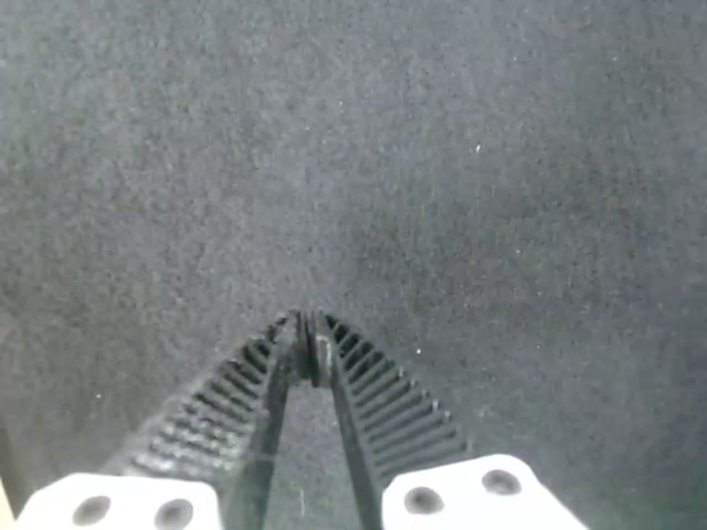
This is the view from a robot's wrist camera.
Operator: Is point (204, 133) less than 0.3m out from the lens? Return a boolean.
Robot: True
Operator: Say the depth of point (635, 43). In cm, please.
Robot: Around 14.3cm
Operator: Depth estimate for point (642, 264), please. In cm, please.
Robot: Around 14.5cm
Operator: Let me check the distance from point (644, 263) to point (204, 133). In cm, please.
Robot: Around 13.3cm
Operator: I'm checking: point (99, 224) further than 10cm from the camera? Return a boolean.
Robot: True
